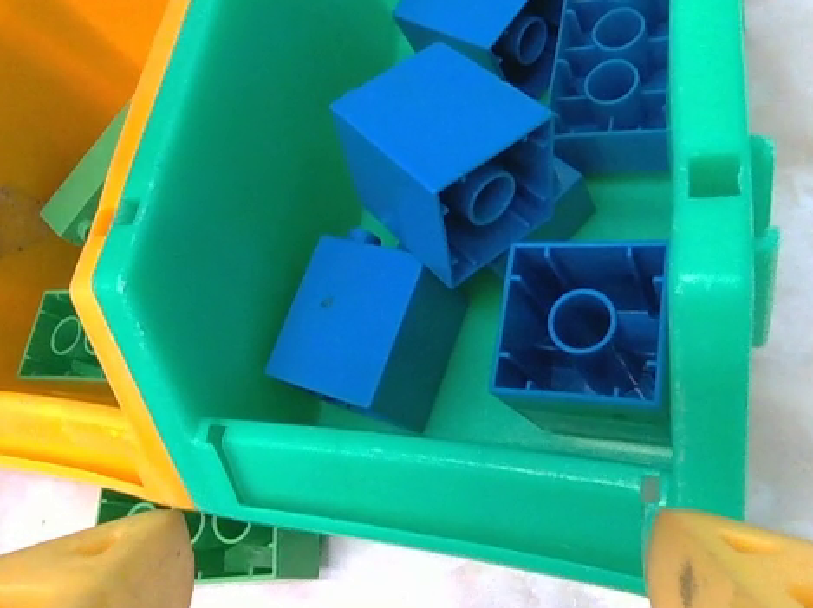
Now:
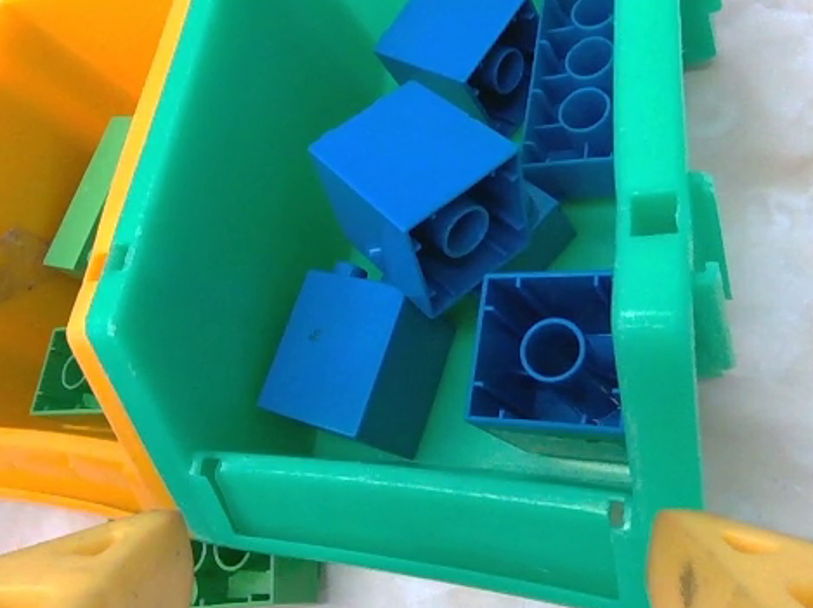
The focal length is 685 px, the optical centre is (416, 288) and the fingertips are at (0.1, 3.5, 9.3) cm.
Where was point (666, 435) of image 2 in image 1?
[717, 406]
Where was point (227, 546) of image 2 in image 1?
[230, 517]
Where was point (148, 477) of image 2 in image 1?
[149, 443]
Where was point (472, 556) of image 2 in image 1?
[493, 530]
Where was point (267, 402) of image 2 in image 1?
[276, 370]
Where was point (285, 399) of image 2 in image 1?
[294, 367]
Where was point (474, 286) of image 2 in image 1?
[495, 257]
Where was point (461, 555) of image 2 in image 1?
[482, 528]
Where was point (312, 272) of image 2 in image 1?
[325, 238]
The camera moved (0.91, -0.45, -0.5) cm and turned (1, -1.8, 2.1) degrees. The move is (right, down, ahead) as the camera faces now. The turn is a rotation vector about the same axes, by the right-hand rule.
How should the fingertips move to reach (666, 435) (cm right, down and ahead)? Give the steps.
Same point in image 1: (717, 406)
Lens distortion: small
With the camera's turn undone = (717, 406) rotated by (-1, 1.8, -2.1) degrees = (748, 408)
Parallax in x = 748 - 666 = 82 px
Pixels from centre = 748 - 416 = 332 px
Depth = (focal length · move right - pixels from centre · move ahead) / parallax = (685 · 0.91 - 332 · (-0.5)) / 82 = (623.35 - (-166)) / 82 = 789.35 / 82 = 9.6 cm
Right of the camera = (x - centre x) · depth / focal length = (666 - 416) · 9.6 / 685 = 3.5 cm
Down from the camera = (y - centre y) · depth / focal length = (435 - 288) · 9.6 / 685 = 2.1 cm
Offset = (right, down, depth) - fingertips = (3.5, 2.1, 9.6) - (0.1, 3.5, 9.3) = (3.4, -1.4, 0.3) cm
If I closed now, would that point be between the fingertips? maybe
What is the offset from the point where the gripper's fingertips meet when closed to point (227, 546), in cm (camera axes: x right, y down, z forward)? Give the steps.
Same point in image 1: (230, 517)
Lens distortion: small
With the camera's turn undone = (230, 517) rotated by (-1, 1.8, -2.1) degrees = (261, 535)
Parallax in x = 261 - 227 = 34 px
Pixels from centre = 261 - 416 = -155 px
Depth = (focal length · move right - pixels from centre · move ahead) / parallax = (685 · 0.91 - (-155) · (-0.5)) / 34 = (623.35 - 77.5) / 34 = 545.85 / 34 = 16.1 cm
Right of the camera = (x - centre x) · depth / focal length = (227 - 416) · 16.1 / 685 = -4.4 cm
Down from the camera = (y - centre y) · depth / focal length = (546 - 288) · 16.1 / 685 = 6.1 cm
Offset = (right, down, depth) - fingertips = (-4.4, 6.1, 16.1) - (0.1, 3.5, 9.3) = (-4.5, 2.6, 6.8) cm
If I closed now, would that point be between the fingertips? no
